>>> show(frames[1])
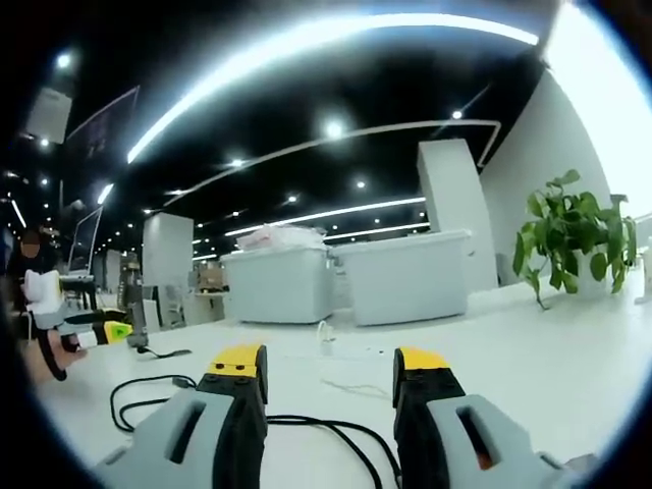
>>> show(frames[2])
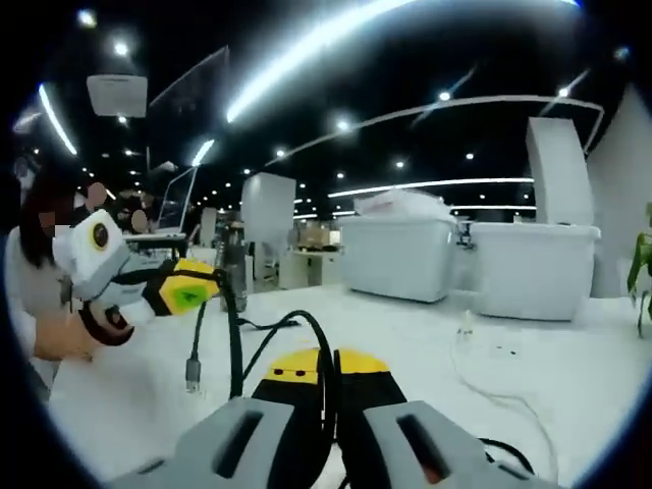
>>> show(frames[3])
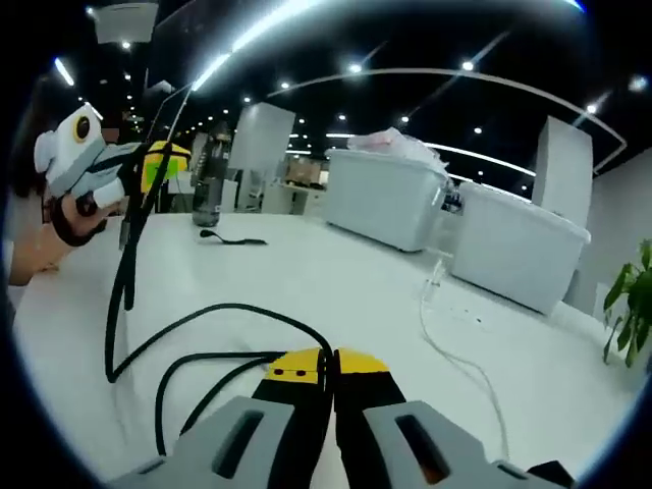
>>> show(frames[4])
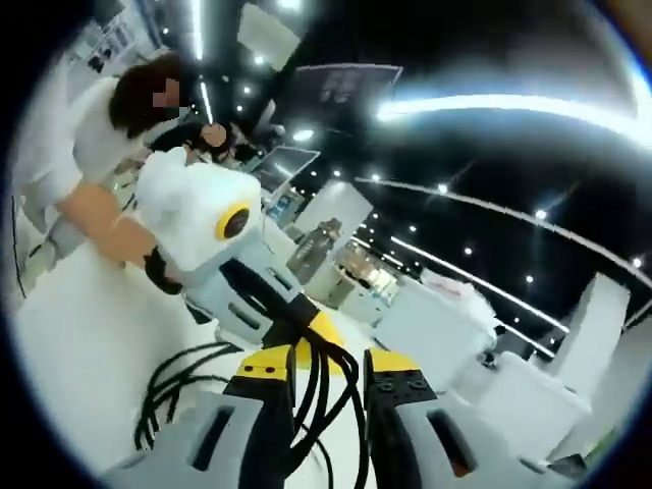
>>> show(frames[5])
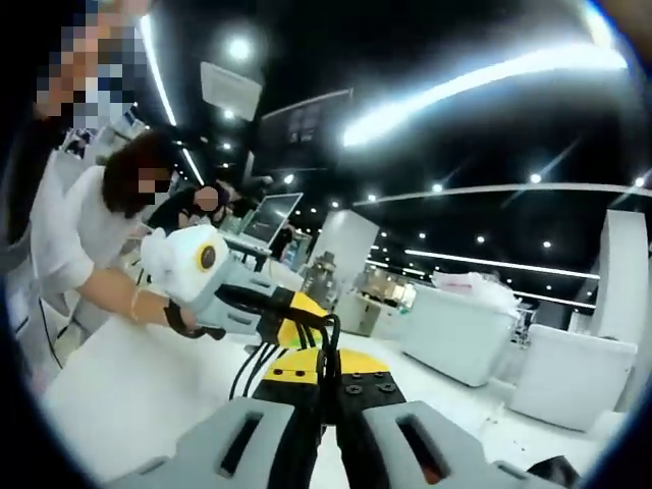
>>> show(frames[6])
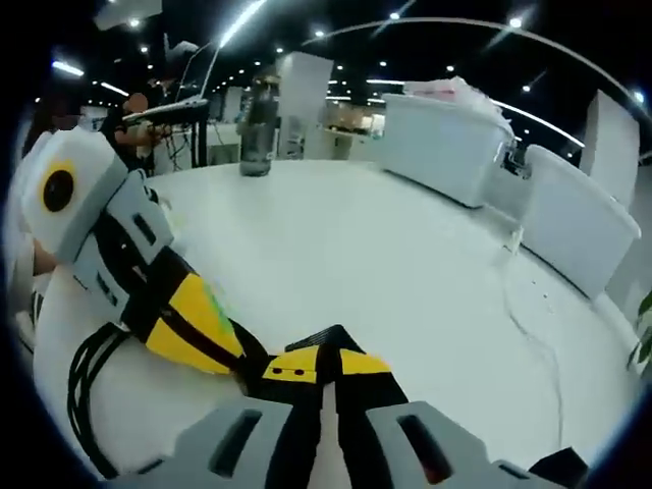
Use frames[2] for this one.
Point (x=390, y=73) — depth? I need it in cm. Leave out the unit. 195.9
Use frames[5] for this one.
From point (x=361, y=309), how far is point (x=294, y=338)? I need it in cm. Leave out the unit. 384.0
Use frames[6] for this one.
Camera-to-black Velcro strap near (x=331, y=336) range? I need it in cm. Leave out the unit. 13.2
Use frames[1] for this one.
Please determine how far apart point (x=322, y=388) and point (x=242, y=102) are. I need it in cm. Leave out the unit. 289.0
